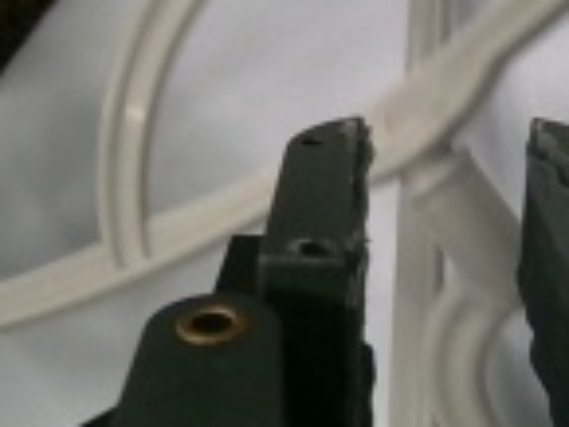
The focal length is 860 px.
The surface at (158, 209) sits 11 inches from the camera.
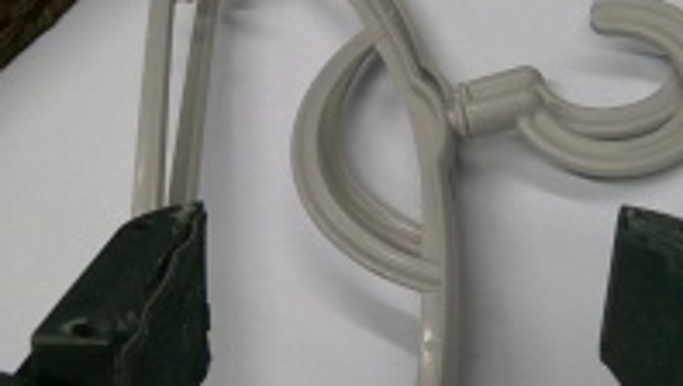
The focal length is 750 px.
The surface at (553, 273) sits 8 inches from the camera.
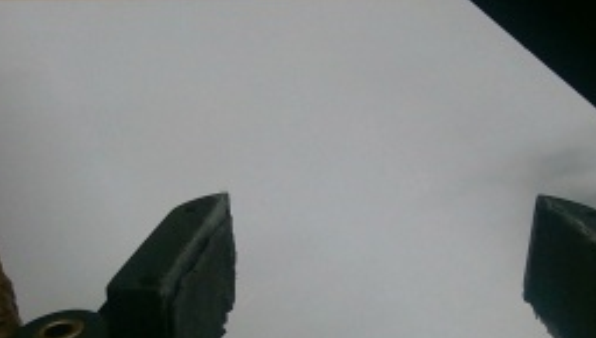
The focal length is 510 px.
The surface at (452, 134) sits 17 inches from the camera.
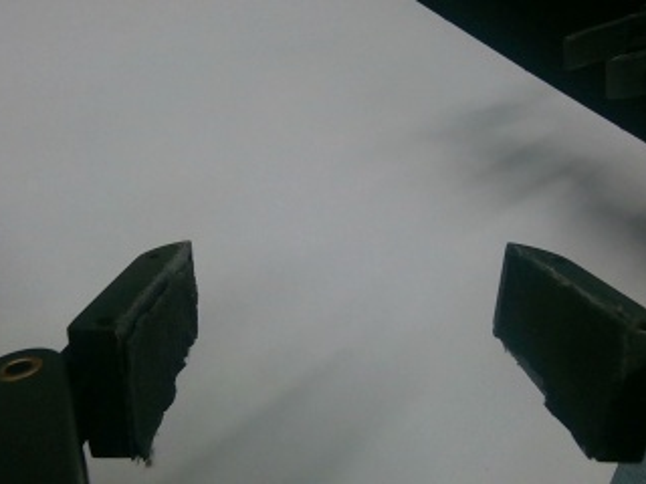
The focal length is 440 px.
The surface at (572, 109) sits 19 inches from the camera.
